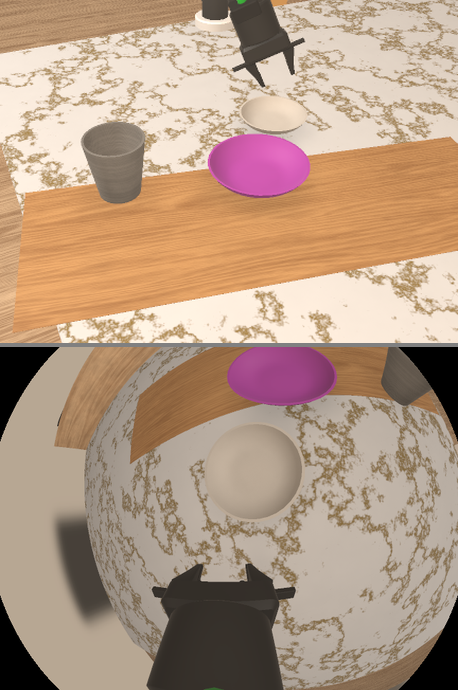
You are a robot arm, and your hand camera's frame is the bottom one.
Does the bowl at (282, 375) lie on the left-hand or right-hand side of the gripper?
right
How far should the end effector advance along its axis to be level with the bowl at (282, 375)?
3.8 centimetres
